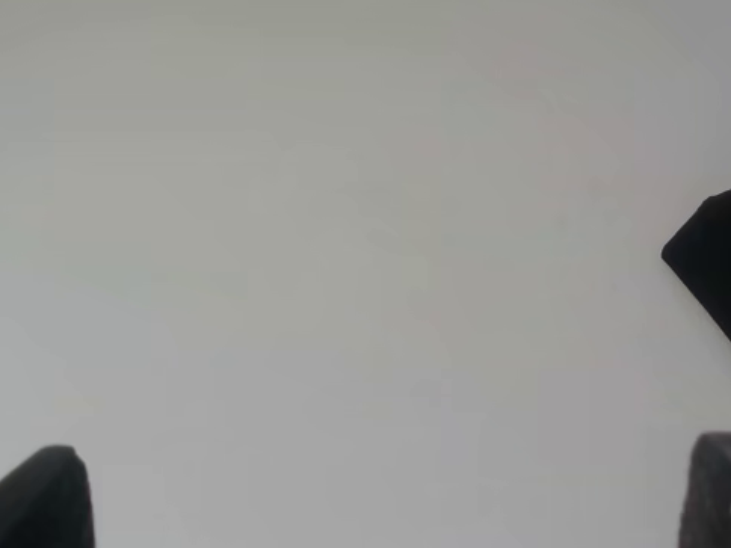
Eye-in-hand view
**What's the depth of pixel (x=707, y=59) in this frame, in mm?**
560 mm from the camera.

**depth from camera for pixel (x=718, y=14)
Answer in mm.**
It's about 587 mm away.

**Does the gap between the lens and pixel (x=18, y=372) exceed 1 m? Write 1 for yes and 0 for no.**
0

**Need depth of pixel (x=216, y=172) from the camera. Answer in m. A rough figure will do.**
0.51 m from the camera.

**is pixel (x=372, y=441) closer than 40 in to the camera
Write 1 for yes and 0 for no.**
1

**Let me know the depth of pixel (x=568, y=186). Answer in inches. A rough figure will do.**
Approximately 20 in.

